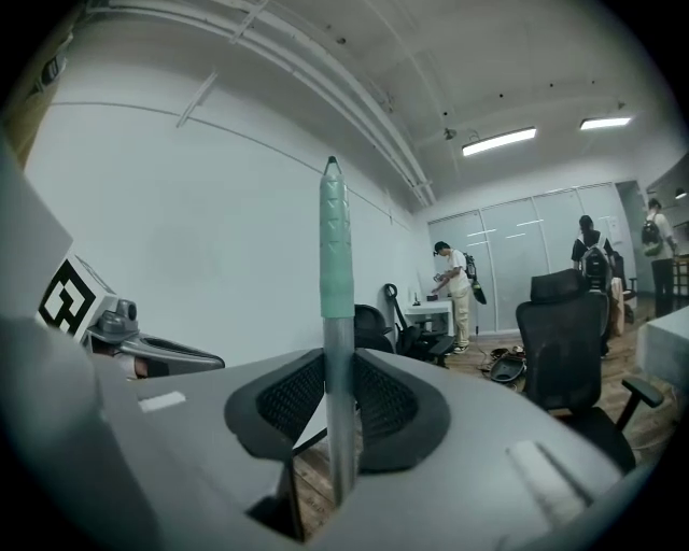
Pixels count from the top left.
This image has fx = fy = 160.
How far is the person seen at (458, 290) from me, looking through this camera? 2.26 m
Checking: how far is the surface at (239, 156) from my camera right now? 0.80 m
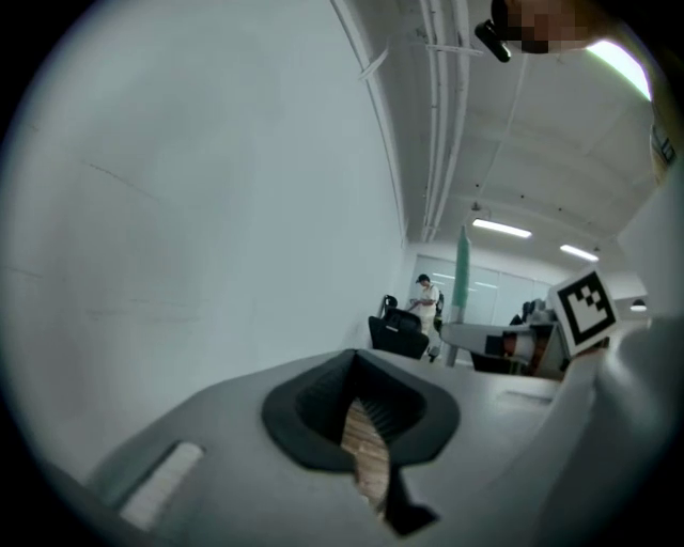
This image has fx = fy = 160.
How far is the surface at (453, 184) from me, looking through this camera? 2.70 m
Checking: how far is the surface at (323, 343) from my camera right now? 0.84 m
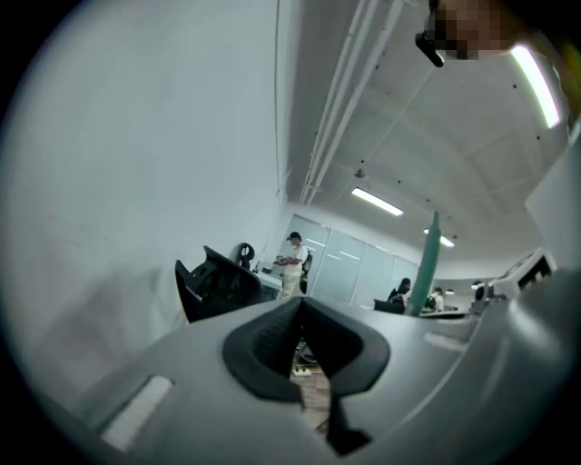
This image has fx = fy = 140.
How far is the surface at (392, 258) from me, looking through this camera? 3.76 m
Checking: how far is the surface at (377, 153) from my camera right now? 2.37 m
